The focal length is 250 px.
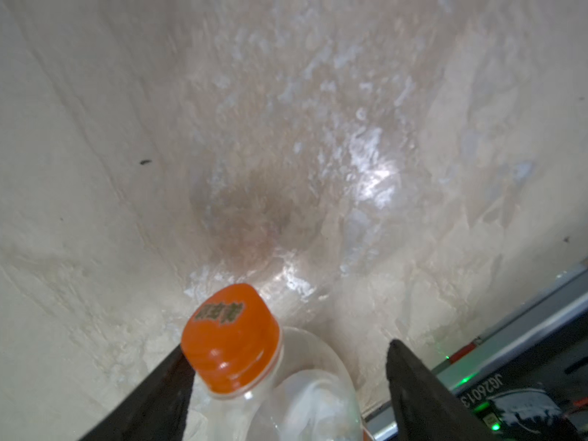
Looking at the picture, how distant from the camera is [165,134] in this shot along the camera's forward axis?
0.310ft

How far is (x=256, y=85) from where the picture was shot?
90mm

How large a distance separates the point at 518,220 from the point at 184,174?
150 mm

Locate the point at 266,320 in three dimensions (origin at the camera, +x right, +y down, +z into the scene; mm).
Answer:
(-10, 32, 85)

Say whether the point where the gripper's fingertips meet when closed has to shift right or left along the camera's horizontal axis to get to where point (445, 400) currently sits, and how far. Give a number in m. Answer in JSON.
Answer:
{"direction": "right", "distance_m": 0.042}

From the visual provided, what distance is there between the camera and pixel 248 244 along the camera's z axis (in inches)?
4.43

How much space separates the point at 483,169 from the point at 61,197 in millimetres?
176

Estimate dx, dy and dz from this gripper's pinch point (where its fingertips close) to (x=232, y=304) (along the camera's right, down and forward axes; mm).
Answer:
(-20, -22, -8)

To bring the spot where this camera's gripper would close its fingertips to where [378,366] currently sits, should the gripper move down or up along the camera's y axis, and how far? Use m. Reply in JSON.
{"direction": "down", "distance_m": 0.029}

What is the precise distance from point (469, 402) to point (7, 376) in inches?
10.06

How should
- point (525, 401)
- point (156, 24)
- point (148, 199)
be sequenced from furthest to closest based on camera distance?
point (525, 401), point (148, 199), point (156, 24)

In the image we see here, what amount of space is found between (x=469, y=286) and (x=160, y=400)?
14.0 centimetres

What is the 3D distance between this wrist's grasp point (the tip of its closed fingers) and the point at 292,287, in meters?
0.03

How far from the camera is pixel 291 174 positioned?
0.336ft

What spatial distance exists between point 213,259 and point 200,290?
0.058 feet

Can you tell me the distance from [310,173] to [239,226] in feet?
0.12

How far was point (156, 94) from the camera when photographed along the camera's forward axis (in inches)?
3.53

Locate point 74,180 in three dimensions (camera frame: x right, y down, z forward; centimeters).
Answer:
(-8.8, -1.5, 9.9)

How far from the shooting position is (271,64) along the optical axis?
0.09m

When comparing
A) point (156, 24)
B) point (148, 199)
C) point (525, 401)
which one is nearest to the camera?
point (156, 24)

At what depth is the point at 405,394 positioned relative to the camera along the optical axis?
83 millimetres

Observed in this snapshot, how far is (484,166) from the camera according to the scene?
105 millimetres

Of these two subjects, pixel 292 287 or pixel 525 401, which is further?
pixel 525 401

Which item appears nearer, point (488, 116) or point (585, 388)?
point (488, 116)

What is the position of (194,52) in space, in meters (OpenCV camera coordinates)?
(-0.035, -0.055, 0.086)

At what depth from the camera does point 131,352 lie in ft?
0.43

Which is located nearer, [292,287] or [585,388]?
[292,287]
